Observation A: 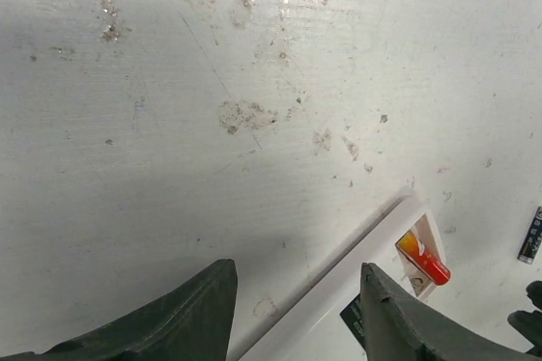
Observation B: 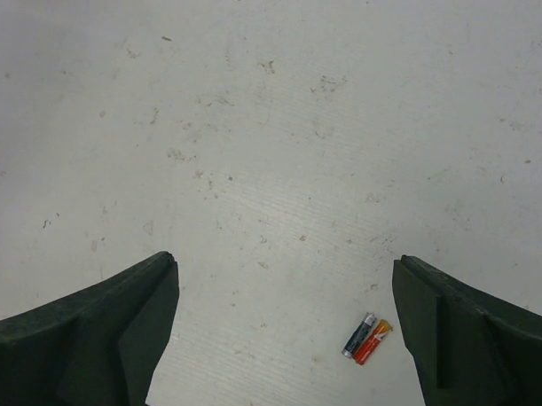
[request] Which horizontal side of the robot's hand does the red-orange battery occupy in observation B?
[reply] Right
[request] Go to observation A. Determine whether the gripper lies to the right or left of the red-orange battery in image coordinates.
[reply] Left
